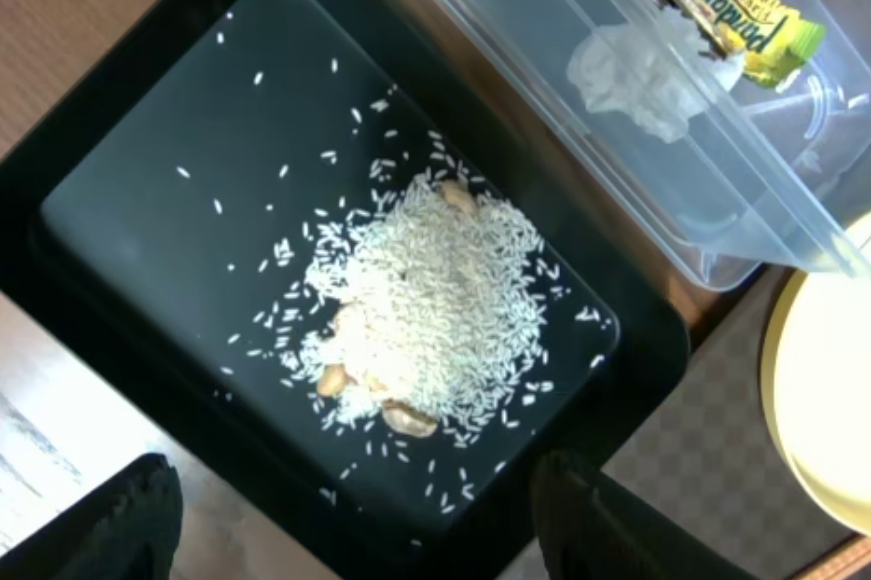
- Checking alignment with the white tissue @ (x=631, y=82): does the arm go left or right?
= right
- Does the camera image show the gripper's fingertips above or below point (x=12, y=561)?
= above
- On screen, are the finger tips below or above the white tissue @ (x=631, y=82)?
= below
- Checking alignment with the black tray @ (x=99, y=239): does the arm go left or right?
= left
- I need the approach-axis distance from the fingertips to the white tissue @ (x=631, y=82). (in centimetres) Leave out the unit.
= 17.7
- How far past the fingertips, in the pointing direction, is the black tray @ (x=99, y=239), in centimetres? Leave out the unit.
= 17.9
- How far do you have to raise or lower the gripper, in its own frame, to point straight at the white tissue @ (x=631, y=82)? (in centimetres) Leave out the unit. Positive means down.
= -3.4
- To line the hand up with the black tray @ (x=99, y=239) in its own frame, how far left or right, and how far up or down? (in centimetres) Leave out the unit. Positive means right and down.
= -11.3, 3.5
